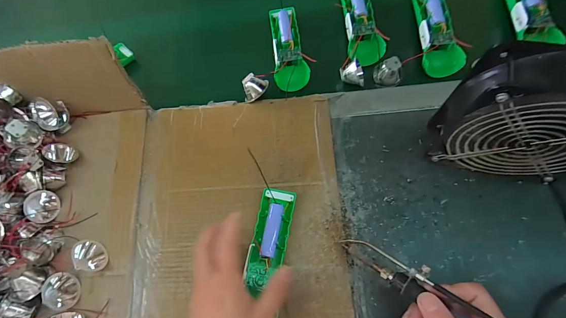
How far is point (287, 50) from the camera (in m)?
0.425
